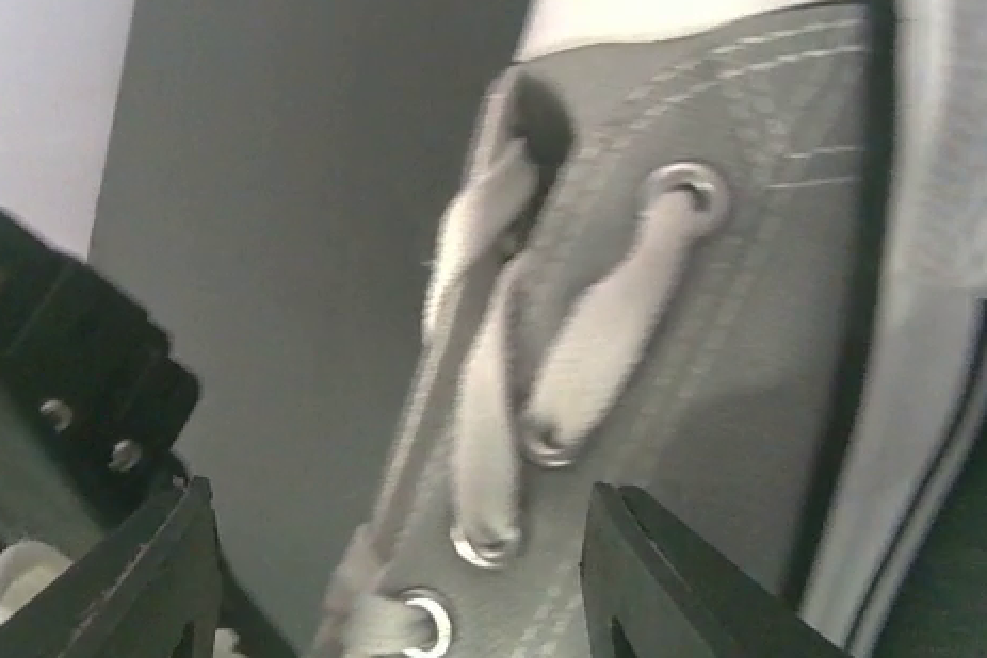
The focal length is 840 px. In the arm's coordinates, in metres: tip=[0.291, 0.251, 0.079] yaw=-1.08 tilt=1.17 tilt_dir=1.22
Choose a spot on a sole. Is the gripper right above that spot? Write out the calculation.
Sole: at (971, 209)
Spot straight below the gripper: (516, 525)
Error right in the image ~ 0.043 m
Error up in the image ~ 0.036 m
Image right, in the arm's axes = (cos(yaw), sin(yaw)) = (cos(-1.08), sin(-1.08)) = (0.471, -0.882)
Image up, in the arm's axes = (-sin(yaw), cos(yaw)) = (0.882, 0.471)
Move = error right * image right + error up * image up = 0.043 * (0.471, -0.882) + 0.036 * (0.882, 0.471) = (0.052, -0.021) m
Goal = tip + move = (0.291, 0.251) + (0.052, -0.021) = (0.343, 0.230) m
Length of the move = sqrt(0.052**2 + (-0.021)**2) = 0.056 m
Lined up (within 0.02 m)? 0.056 >= 0.02, so no
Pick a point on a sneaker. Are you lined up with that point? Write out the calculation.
Sneaker: at (742, 237)
Spot straight below the gripper: (516, 525)
Error right in the image ~ 0.028 m
Error up in the image ~ 0.033 m
Image right, in the arm's axes = (cos(yaw), sin(yaw)) = (cos(-1.08), sin(-1.08)) = (0.471, -0.882)
Image up, in the arm's axes = (-sin(yaw), cos(yaw)) = (0.882, 0.471)
Move = error right * image right + error up * image up = 0.028 * (0.471, -0.882) + 0.033 * (0.882, 0.471) = (0.042, -0.009) m
Goal = tip + move = (0.291, 0.251) + (0.042, -0.009) = (0.333, 0.242) m
Length of the move = sqrt(0.042**2 + (-0.009)**2) = 0.043 m
Lined up (within 0.02 m)? 0.043 >= 0.02, so no
